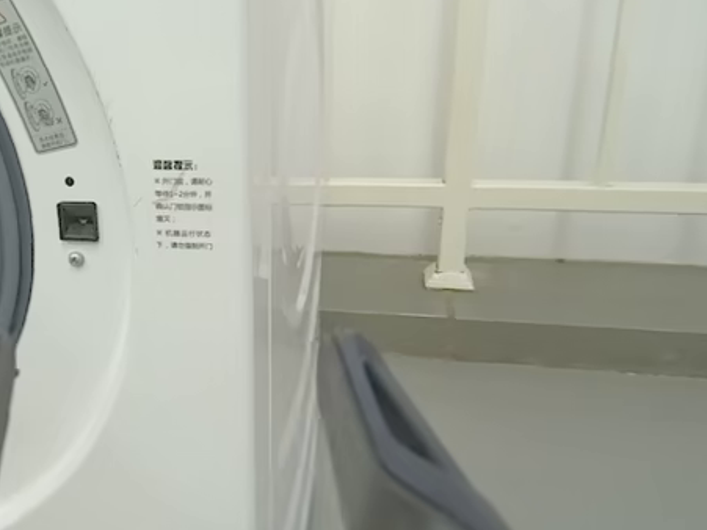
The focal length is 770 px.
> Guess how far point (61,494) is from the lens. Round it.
0.4m
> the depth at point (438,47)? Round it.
1.3m
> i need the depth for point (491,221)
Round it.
1.4m
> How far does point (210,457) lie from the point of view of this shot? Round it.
0.4m
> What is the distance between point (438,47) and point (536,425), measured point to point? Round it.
0.6m
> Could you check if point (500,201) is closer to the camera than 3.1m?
yep
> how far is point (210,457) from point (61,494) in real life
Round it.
0.1m
